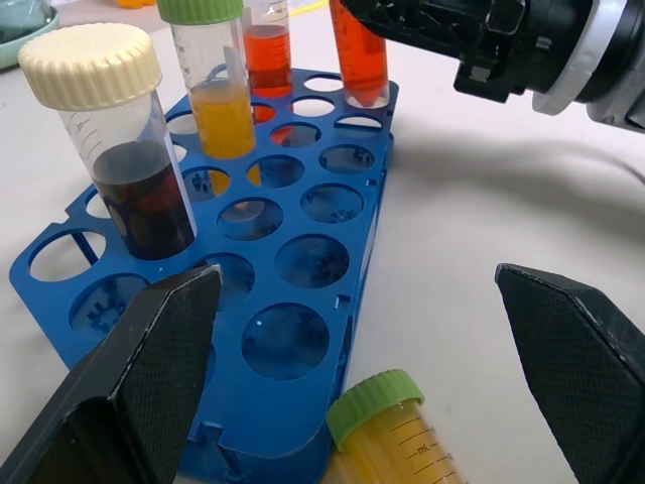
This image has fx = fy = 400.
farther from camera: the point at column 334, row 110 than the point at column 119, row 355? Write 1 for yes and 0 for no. 1
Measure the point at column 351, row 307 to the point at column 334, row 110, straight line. 0.15 m
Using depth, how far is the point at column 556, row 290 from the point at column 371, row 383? 0.07 m
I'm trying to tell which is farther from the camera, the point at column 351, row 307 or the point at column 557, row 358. the point at column 351, row 307
